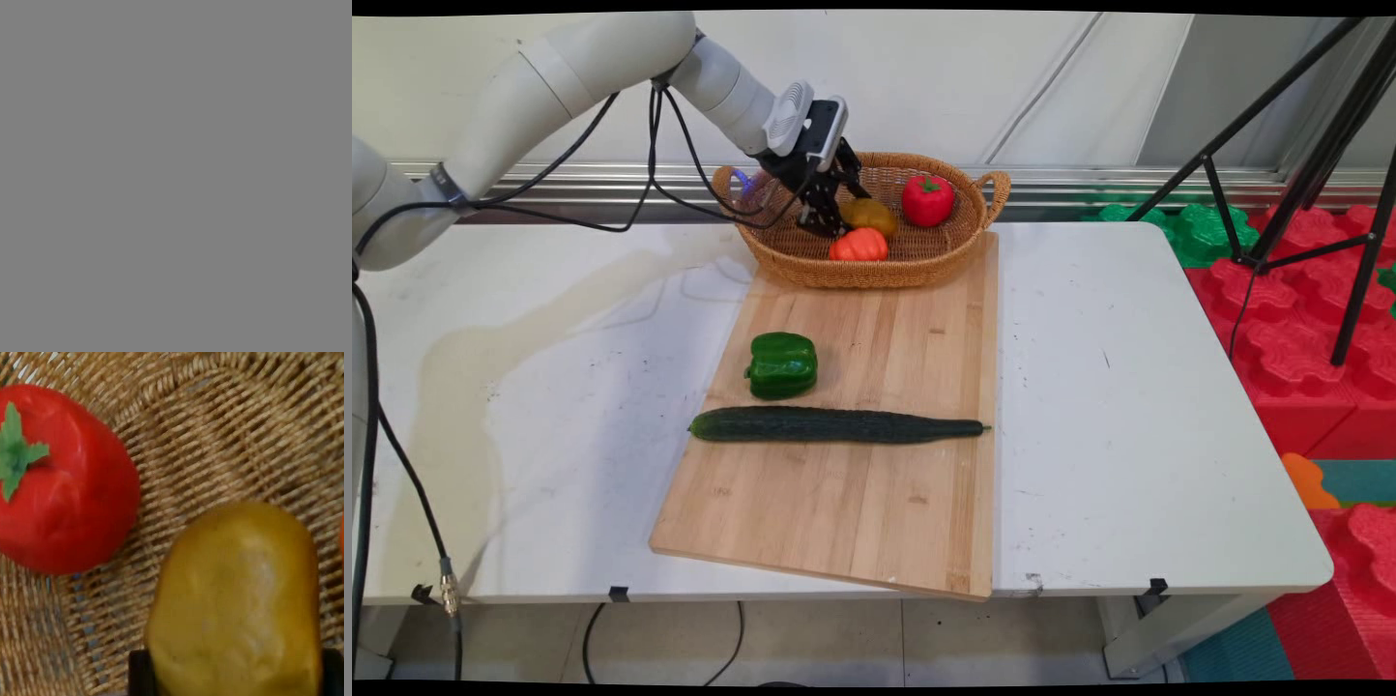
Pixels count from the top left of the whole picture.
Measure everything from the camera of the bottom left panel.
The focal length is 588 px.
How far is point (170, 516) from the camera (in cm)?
25.8
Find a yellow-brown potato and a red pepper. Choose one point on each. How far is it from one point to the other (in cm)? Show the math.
Yellow-brown potato: at (238, 631), depth ≈ 16.1 cm
Red pepper: at (46, 481), depth ≈ 21.3 cm
Gap in the image plane ≈ 7.7 cm
Depth gap = 21.3 - 16.1 = 5.2 cm
Total distance = √(gap in the image plane² + depth gap²) = √(7.7² + 5.2²) = 9.3 cm
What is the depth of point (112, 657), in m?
0.264
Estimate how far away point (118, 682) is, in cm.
26.1
